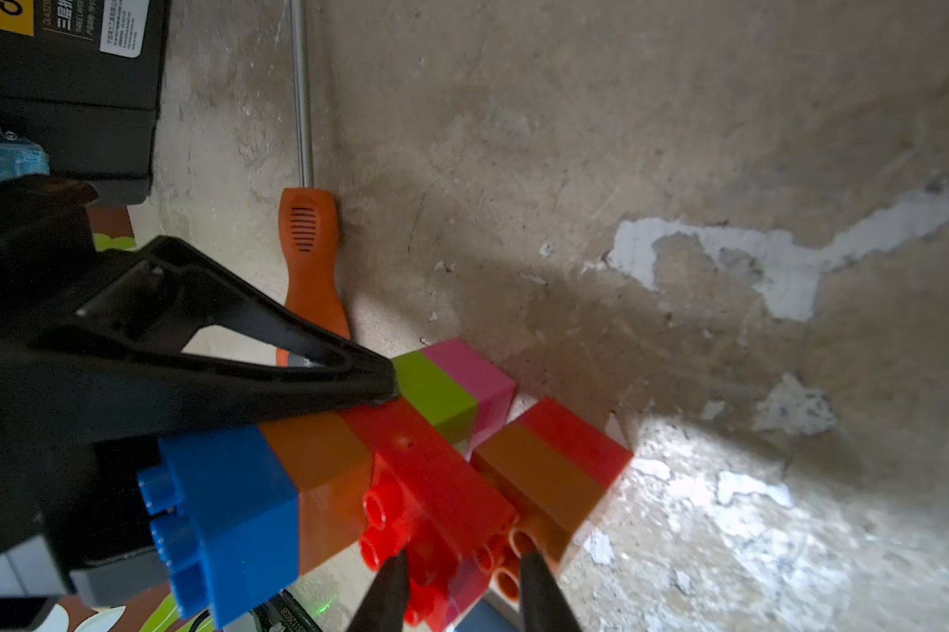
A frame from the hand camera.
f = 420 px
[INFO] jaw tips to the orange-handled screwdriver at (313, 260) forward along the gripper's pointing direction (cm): 11.4
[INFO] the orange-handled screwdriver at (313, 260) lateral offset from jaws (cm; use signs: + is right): -6.6
